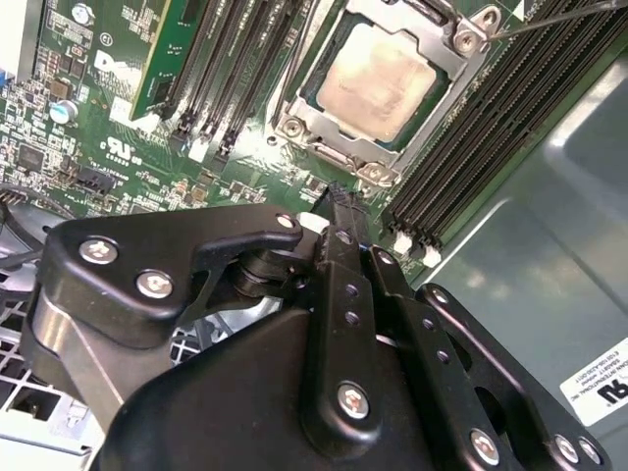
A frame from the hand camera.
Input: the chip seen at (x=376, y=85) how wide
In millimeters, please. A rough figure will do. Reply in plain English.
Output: I'd put it at 43 mm.
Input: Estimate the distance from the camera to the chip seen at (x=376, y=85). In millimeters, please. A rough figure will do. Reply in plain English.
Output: About 170 mm from the camera.
